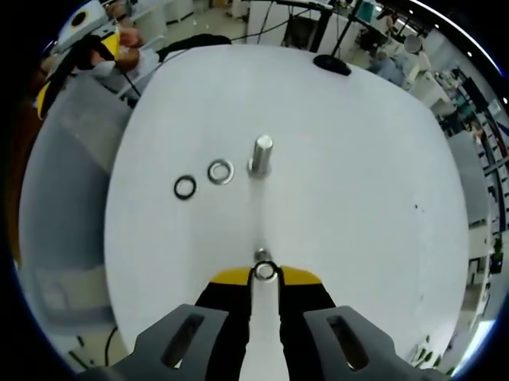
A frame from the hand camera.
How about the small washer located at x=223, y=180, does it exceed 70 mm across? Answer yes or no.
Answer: No
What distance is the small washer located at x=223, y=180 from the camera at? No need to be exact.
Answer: 216 mm
